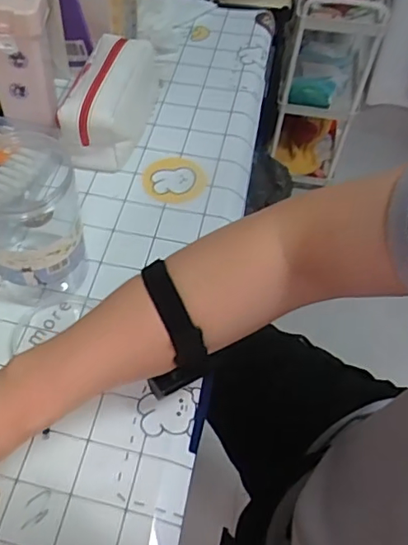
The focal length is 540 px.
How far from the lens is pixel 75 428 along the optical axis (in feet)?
1.579

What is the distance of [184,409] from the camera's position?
50.5 cm

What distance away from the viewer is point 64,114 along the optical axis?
2.096 ft

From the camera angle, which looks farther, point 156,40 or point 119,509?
point 156,40

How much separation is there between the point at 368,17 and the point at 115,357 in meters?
1.334

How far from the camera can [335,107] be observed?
163.2cm

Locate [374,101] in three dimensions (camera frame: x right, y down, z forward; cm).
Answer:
(59.8, -60.9, 201.6)

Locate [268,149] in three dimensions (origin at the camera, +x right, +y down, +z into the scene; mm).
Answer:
(197, -387, 1748)

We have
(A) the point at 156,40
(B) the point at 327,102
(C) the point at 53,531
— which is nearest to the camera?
(C) the point at 53,531

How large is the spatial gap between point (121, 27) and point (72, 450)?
595 mm

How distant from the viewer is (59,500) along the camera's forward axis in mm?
444

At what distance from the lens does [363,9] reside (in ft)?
4.633

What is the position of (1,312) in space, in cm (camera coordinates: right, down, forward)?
(-21.5, 4.3, 54.9)

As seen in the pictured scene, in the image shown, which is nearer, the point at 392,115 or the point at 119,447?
the point at 119,447

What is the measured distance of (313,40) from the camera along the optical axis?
5.806 ft

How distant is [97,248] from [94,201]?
0.250ft

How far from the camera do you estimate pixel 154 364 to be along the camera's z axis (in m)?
0.415

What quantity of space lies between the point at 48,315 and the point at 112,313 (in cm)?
16.0

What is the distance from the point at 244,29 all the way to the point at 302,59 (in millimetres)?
952

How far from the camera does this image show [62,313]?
55.4cm

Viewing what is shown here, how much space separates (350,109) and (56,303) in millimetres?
1284

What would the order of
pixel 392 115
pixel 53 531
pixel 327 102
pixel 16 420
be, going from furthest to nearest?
pixel 392 115
pixel 327 102
pixel 53 531
pixel 16 420

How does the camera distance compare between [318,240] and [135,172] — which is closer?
[318,240]
